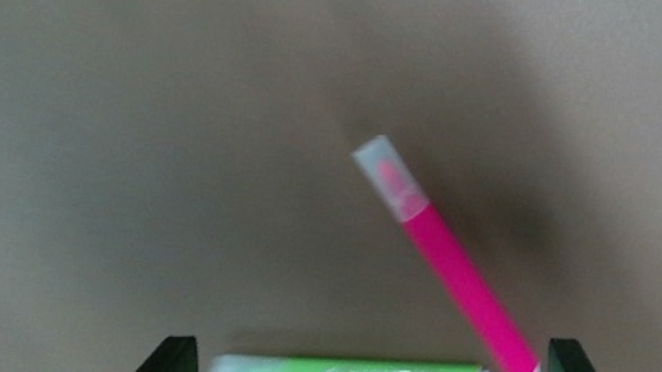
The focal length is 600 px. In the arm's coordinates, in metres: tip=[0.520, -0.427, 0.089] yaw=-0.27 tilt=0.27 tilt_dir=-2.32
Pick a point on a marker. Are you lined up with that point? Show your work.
Marker: pixel (379, 159)
Spot straight below the gripper: (413, 210)
Error right in the image ≈ -0.015 m
Error up in the image ≈ 0.020 m
Image right, in the arm's axes = (cos(yaw), sin(yaw)) = (cos(-0.27), sin(-0.27)) = (0.964, -0.267)
Image up, in the arm's axes = (-sin(yaw), cos(yaw)) = (0.267, 0.964)
Move = error right * image right + error up * image up = -0.015 * (0.964, -0.267) + 0.020 * (0.267, 0.964) = (-0.009, 0.023) m
Goal = tip + move = (0.520, -0.427) + (-0.009, 0.023) = (0.511, -0.404) m
Distance to move = sqrt((-0.009)^2 + 0.023^2) = 0.025 m
Lined up (within 0.02 m)? 0.025 >= 0.02, so no
